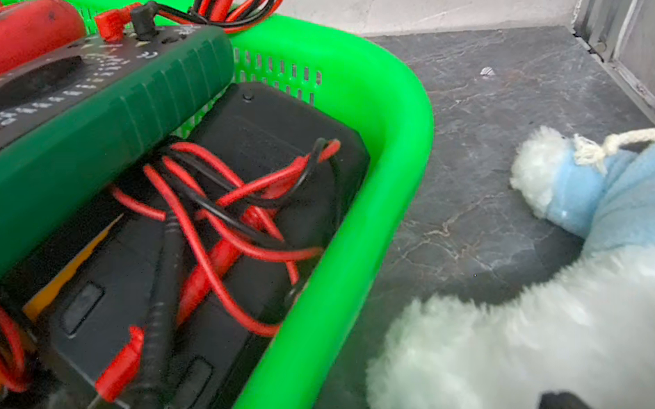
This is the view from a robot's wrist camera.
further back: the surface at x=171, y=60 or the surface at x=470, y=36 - the surface at x=470, y=36
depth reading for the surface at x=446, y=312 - 16.5cm
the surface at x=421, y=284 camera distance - 24.9cm
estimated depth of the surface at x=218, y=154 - 17.1cm
